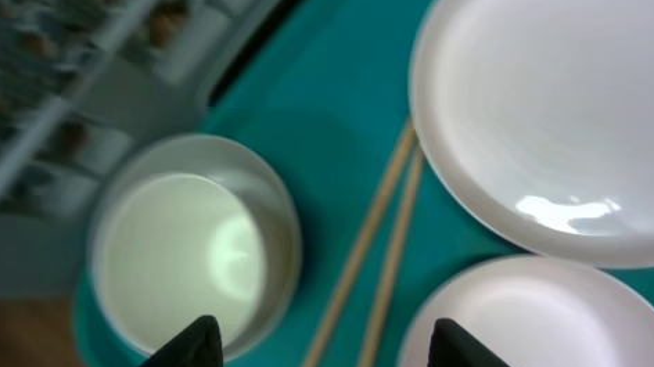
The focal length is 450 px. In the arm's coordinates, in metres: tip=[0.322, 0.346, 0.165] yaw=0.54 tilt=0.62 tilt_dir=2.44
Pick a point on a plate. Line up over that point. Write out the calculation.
Plate: pixel (590, 75)
Where the gripper would land: (388, 283)
Error right in the image: about 0.110 m
Error up in the image: about 0.112 m
Image right, in the arm's axes = (cos(yaw), sin(yaw)) = (cos(0.54), sin(0.54)) = (0.858, 0.514)
Image up, in the arm's axes = (-sin(yaw), cos(yaw)) = (-0.514, 0.858)
Move = error right * image right + error up * image up = 0.110 * (0.858, 0.514) + 0.112 * (-0.514, 0.858) = (0.037, 0.153) m
Goal = tip + move = (0.322, 0.346) + (0.037, 0.153) = (0.359, 0.499) m
Length of the move = sqrt(0.037^2 + 0.153^2) = 0.157 m
Lined up before the move (within 0.02 m)? 0.157 >= 0.02, so no
